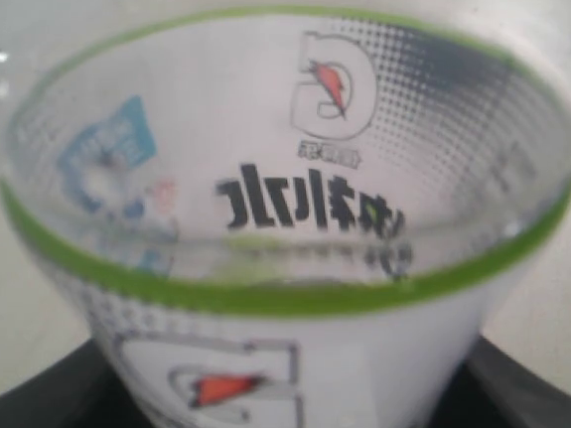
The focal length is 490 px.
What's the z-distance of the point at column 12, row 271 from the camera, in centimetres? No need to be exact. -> Somewhere near 25 centimetres.
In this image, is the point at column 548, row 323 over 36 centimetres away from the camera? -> No
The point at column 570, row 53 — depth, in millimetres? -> Approximately 302 millimetres.
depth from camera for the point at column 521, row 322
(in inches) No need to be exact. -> About 7 inches from the camera.
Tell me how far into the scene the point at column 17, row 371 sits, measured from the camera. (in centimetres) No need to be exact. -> The point at column 17, row 371 sits about 21 centimetres away.
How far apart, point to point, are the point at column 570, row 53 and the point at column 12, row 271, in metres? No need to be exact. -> It comes to 0.34 metres.
